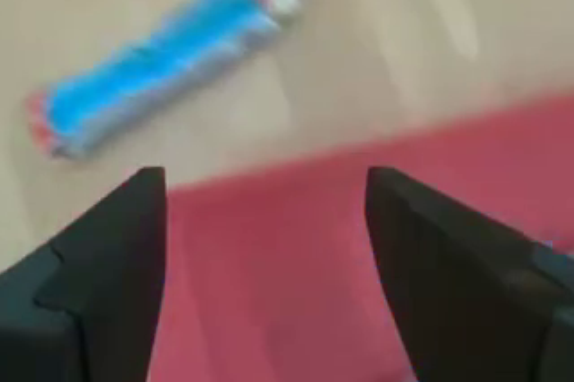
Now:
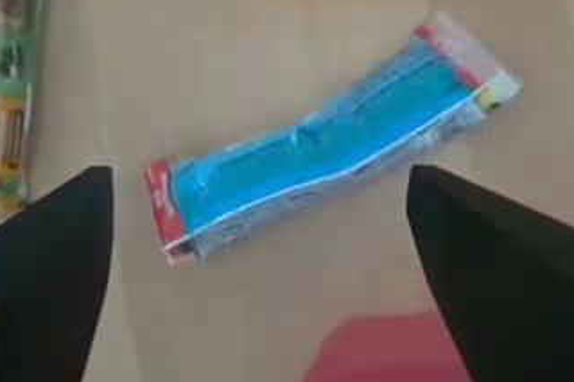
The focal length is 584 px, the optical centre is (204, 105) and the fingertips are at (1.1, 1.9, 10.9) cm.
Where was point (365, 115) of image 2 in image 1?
[189, 36]
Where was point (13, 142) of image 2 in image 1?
out of view
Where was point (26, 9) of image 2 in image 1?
out of view
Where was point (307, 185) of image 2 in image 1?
[149, 93]
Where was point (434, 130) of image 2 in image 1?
[241, 42]
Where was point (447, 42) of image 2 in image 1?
out of view
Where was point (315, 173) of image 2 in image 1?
[155, 84]
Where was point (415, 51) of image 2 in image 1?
out of view
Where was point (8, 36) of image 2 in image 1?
out of view
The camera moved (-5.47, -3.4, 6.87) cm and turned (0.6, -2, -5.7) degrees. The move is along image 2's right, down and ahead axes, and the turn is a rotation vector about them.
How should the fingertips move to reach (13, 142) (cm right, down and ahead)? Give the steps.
Match in image 1: out of view, so can't triangulate
Estimated depth: about 22.9 cm
Right of the camera = (x - centre x) * depth / focal length = (13 - 204) * 22.9 / 584 = -7.5 cm
Down from the camera = (y - centre y) * depth / focal length = (142 - 105) * 22.9 / 584 = 1.5 cm
Offset = (right, down, depth) - fingertips = (-7.5, 1.5, 22.9) - (1.1, 1.9, 10.9) = (-8.6, -0.4, 12.0) cm
Between the fingers? no
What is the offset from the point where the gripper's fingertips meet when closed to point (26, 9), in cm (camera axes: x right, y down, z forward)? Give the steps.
Match in image 1: out of view, so can't triangulate
Estimated depth: about 23.3 cm
Right of the camera = (x - centre x) * depth / focal length = (26 - 204) * 23.3 / 584 = -7.1 cm
Down from the camera = (y - centre y) * depth / focal length = (9 - 105) * 23.3 / 584 = -3.8 cm
Offset = (right, down, depth) - fingertips = (-7.1, -3.8, 23.3) - (1.1, 1.9, 10.9) = (-8.2, -5.7, 12.4) cm
Between the fingers? no
